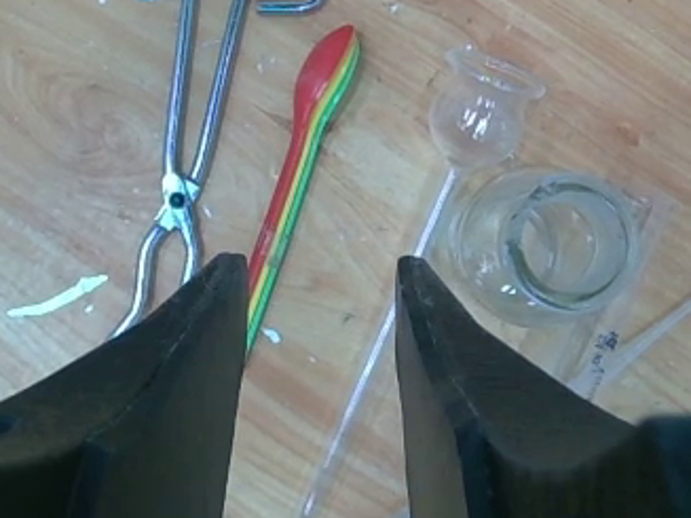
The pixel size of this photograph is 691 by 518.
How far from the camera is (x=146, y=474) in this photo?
0.263ft

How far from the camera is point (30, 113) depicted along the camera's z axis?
276 mm

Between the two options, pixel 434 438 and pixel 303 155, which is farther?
pixel 303 155

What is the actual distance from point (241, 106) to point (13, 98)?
0.078 meters

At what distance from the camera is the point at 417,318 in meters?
0.112

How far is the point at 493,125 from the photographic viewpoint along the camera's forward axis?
0.262 metres

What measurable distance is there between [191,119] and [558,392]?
0.213 meters

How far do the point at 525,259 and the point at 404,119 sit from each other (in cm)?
9.4

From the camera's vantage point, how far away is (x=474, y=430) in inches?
2.94

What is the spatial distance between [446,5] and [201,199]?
10.9 cm

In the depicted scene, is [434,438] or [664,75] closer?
[434,438]

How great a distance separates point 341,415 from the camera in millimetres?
280

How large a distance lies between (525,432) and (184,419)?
0.041 meters

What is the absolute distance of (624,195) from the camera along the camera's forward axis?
0.284m

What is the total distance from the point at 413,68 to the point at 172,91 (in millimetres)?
83

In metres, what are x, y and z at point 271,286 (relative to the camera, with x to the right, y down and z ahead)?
(-0.025, 0.009, 0.279)

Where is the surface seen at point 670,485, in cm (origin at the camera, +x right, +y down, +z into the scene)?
(1.3, 0.9, 3.3)

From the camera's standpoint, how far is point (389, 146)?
281mm

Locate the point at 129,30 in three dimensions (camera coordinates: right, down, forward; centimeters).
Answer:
(-7.4, -7.9, 27.8)

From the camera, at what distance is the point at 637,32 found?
284 mm
